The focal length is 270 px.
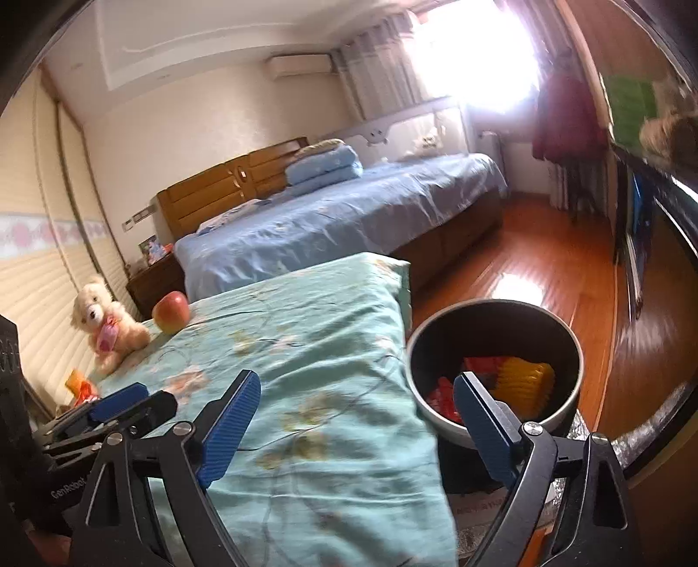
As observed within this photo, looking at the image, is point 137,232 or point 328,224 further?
point 137,232

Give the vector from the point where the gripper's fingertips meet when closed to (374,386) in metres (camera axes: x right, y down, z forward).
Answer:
(0.017, 0.043, 0.108)

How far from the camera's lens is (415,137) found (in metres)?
1.829

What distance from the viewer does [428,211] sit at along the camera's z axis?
1.043 meters

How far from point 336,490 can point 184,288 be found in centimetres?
235.4

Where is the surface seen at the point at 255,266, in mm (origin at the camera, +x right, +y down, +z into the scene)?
(-262, -87, 680)

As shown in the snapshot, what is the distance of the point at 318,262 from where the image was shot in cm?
77.5

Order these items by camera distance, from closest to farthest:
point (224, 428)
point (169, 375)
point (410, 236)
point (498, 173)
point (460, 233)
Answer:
point (224, 428) → point (169, 375) → point (410, 236) → point (460, 233) → point (498, 173)

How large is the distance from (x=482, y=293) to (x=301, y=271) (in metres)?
0.875

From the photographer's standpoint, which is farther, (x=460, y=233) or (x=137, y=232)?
(x=137, y=232)

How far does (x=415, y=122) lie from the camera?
1.735 m

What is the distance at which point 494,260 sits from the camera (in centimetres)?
129.8

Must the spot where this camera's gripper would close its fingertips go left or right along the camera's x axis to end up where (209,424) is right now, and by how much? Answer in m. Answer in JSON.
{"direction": "left", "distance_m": 0.049}

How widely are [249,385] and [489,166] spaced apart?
1.719 meters

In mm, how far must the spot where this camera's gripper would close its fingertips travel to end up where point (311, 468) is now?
112

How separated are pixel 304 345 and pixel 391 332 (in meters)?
0.109

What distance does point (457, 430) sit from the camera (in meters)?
0.191

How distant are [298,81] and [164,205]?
216.4 centimetres

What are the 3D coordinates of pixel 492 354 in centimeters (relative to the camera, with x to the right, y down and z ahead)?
(19.8, 7.8, 34.2)

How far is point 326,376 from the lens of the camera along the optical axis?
0.267 meters

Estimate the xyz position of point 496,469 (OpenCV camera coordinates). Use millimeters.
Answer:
(46, 55, 65)

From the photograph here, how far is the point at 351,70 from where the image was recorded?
7.906 feet

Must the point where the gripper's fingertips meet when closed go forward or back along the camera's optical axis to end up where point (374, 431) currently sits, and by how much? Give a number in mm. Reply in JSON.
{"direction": "forward", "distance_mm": 68}

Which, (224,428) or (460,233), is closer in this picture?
(224,428)

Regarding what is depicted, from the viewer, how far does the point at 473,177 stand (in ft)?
4.046

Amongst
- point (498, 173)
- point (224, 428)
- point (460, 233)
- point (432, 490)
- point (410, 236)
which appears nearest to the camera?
point (224, 428)

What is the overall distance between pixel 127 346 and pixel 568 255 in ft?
6.192
